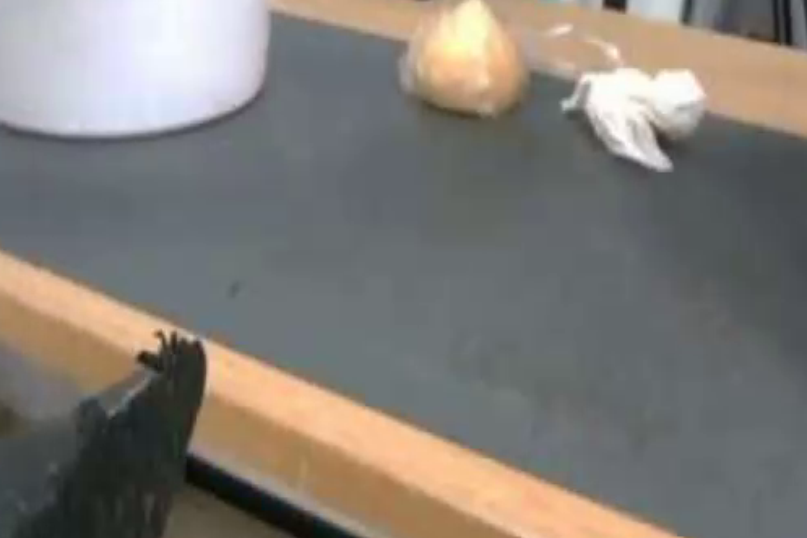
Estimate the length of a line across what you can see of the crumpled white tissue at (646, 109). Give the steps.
Real size: about 7.2 cm
Edge pixels: (589, 73), (685, 134)
Size in pixels = sqrt((685 - 589)^2 + (134 - 73)^2) = 114 px
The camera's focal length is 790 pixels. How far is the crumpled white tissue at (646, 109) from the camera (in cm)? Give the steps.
Depth = focal length * real size / size in pixels = 790 * 7.2 / 114 = 49.9 cm
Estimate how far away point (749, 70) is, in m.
0.71
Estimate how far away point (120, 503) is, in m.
0.10
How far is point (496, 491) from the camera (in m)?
0.28
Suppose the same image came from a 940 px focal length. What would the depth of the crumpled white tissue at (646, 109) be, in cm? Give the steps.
Depth = focal length * real size / size in pixels = 940 * 7.2 / 114 = 59.4 cm
